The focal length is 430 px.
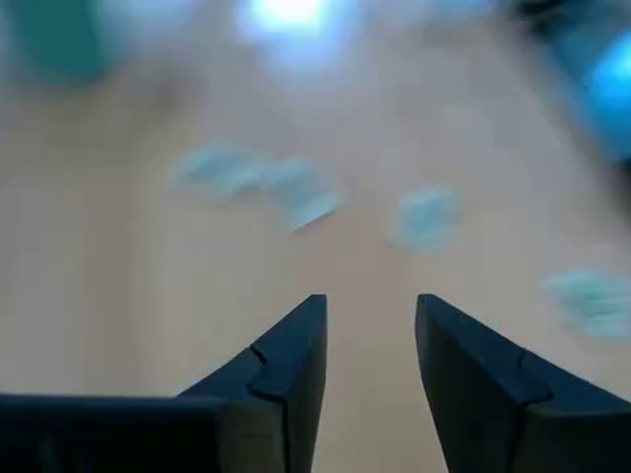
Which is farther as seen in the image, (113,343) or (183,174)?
(183,174)

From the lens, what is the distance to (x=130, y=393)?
0.255 metres

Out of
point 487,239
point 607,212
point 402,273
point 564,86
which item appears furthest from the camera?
point 564,86

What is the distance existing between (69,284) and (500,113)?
44.3 centimetres

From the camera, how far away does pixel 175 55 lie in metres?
0.409

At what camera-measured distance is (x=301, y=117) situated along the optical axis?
15.80 inches

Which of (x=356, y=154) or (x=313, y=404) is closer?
(x=313, y=404)

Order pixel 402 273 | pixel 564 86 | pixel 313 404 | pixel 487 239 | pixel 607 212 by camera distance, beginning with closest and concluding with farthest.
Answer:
pixel 313 404 < pixel 402 273 < pixel 487 239 < pixel 607 212 < pixel 564 86

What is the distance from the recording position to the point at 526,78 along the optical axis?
1.680ft

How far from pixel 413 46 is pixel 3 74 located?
16.13 inches

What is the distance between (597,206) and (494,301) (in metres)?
0.181

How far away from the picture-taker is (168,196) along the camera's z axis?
12.99 inches

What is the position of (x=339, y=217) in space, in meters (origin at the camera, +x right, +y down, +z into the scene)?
(0.020, -0.016, 0.352)

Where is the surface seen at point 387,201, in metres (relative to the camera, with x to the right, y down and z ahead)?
(0.062, -0.030, 0.371)

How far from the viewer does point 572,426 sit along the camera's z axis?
46 millimetres

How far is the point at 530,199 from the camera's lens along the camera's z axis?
409 mm

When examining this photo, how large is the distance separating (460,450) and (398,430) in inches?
8.69

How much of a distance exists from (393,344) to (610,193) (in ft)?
1.016

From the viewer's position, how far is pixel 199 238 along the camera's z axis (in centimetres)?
31.7

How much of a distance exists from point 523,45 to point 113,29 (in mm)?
486

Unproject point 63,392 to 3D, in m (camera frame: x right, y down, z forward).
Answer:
(-0.148, 0.091, 0.248)

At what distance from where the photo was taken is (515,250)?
14.67 inches

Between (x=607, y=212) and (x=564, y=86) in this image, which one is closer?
(x=607, y=212)
